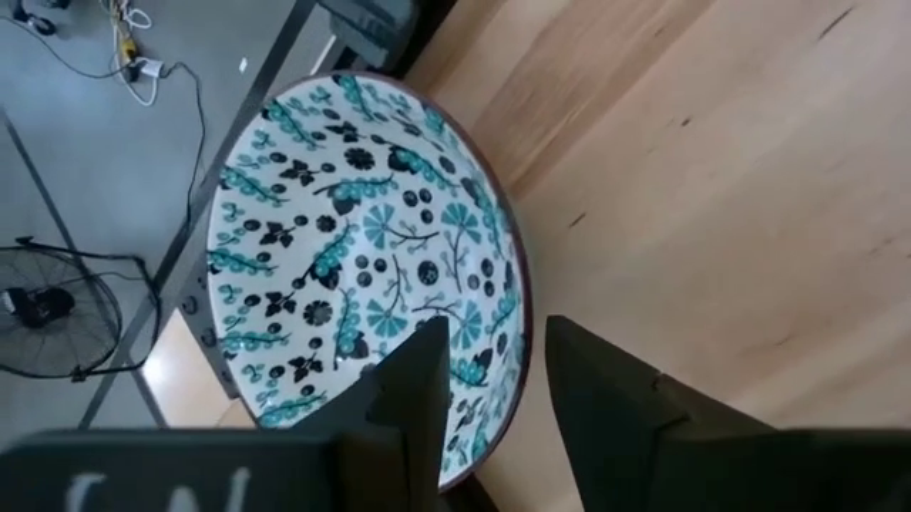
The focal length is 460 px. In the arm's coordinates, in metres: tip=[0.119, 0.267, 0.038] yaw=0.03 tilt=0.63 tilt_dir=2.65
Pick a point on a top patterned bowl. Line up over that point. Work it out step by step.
Top patterned bowl: at (365, 243)
Going straight down, the gripper lands at: (571, 312)
Offset right in the image ≈ -0.070 m
Offset up in the image ≈ 0.022 m
Image right, in the arm's axes = (cos(yaw), sin(yaw)) = (cos(0.03), sin(0.03)) = (1.000, 0.030)
Image up, in the arm's axes = (-sin(yaw), cos(yaw)) = (-0.030, 1.000)
Move = offset right × image right + offset up × image up = -0.070 × (1.000, 0.030) + 0.022 × (-0.030, 1.000) = (-0.071, 0.020) m
Target = tip + move = (0.119, 0.267) + (-0.071, 0.020) = (0.048, 0.287) m
Distance to move = √((-0.071)² + 0.020²) = 0.074 m
Lined up to begin with (within 0.02 m)? 0.074 ≥ 0.02, so no
